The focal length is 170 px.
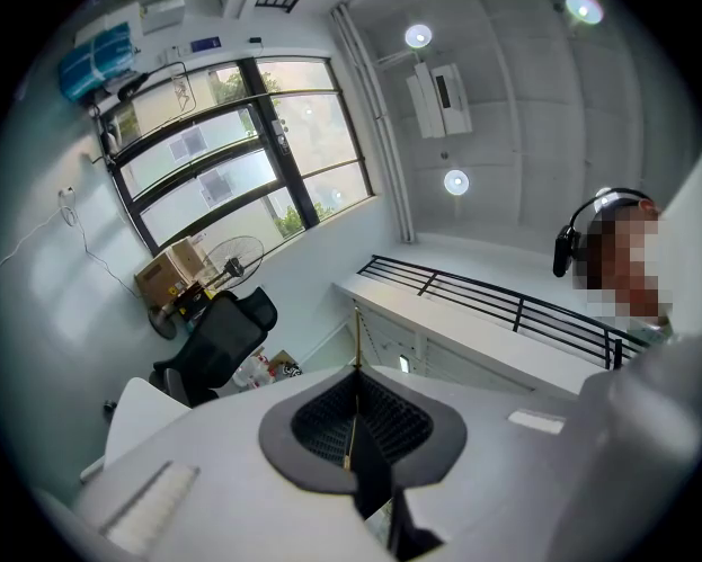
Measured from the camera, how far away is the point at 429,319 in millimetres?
2111

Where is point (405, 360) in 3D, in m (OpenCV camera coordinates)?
(1.013, 1.508, 2.939)

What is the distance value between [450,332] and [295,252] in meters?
2.647

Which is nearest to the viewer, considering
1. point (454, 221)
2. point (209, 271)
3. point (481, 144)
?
point (209, 271)

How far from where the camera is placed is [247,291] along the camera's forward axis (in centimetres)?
247.3

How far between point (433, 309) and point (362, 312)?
6.258ft

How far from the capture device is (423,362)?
9.506 feet

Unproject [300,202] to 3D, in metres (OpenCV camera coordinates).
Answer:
(-0.919, -1.430, 2.865)

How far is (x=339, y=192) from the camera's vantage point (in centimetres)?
335.9

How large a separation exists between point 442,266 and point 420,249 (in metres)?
0.885

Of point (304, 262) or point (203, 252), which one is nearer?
point (203, 252)

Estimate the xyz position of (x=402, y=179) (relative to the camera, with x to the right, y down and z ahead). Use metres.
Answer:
(1.161, -2.297, 3.426)

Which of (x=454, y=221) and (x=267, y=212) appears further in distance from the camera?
(x=454, y=221)

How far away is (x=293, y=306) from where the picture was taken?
9.999 ft

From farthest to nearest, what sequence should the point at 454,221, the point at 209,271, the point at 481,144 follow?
the point at 454,221
the point at 481,144
the point at 209,271

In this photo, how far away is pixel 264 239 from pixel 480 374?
13.488 ft

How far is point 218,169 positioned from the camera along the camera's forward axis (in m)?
1.905

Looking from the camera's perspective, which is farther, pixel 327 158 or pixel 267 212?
pixel 327 158

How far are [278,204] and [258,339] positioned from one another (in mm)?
2462

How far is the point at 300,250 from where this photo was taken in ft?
9.550

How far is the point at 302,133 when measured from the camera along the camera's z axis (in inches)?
98.50

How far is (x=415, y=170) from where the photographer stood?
3935 millimetres

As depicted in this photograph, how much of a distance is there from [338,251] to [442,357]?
2744mm
